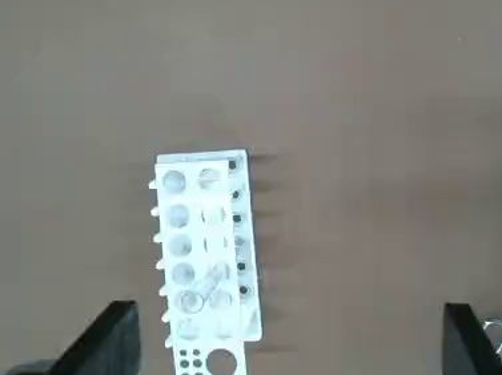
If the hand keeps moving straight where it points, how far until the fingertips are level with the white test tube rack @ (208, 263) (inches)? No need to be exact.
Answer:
Approximately 13 in
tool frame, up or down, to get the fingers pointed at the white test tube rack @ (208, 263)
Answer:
Down
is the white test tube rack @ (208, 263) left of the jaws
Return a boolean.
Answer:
True
